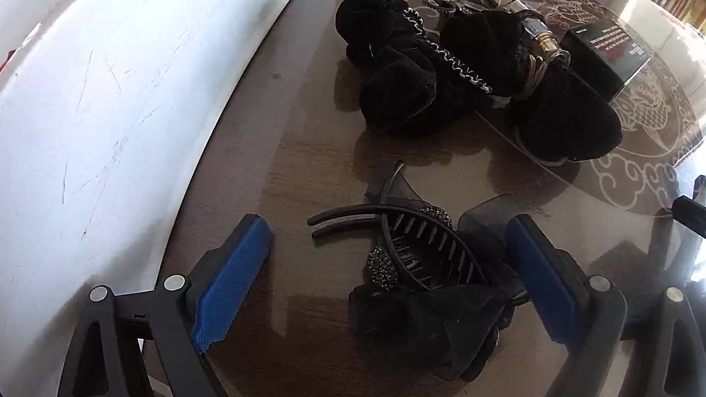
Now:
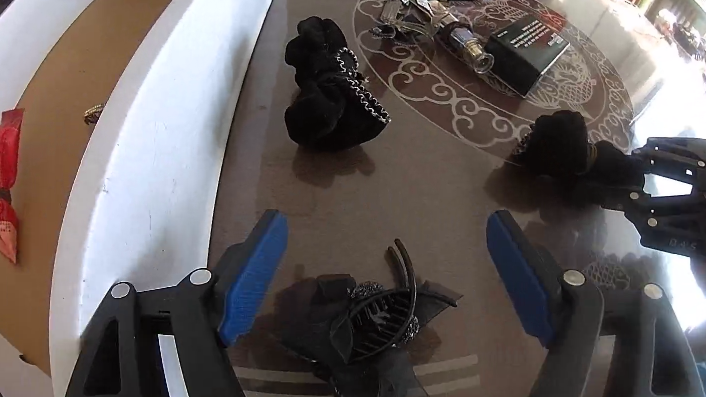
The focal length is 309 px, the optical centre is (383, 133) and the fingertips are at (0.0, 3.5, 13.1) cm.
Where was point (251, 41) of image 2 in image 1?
[281, 0]
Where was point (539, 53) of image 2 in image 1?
[619, 62]
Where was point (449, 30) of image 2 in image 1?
[519, 19]
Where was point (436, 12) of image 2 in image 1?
out of view
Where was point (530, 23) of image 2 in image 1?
[610, 26]
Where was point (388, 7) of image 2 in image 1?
out of view
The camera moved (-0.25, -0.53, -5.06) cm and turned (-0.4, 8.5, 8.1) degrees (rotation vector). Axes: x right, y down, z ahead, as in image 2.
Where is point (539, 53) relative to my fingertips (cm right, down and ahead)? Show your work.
Same point in image 1: (619, 62)
Lens distortion: too large to triangulate
Estimated depth ≈ 24.9 cm
Right of the camera ≈ 14.2 cm
Down from the camera ≈ -7.2 cm
From the fingertips = (right, down, depth) − fingertips = (14.2, -7.2, 24.9) − (0.0, 3.5, 13.1) = (14.2, -10.7, 11.8) cm
Between the fingers? no
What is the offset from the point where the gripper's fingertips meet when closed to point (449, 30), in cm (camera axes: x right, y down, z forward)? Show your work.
Same point in image 1: (519, 19)
Lens distortion: too large to triangulate
Estimated depth ≈ 27.1 cm
Right of the camera ≈ 6.1 cm
Down from the camera ≈ -9.5 cm
From the fingertips = (right, down, depth) − fingertips = (6.1, -9.5, 27.1) − (0.0, 3.5, 13.1) = (6.1, -13.0, 14.0) cm
Between the fingers? no
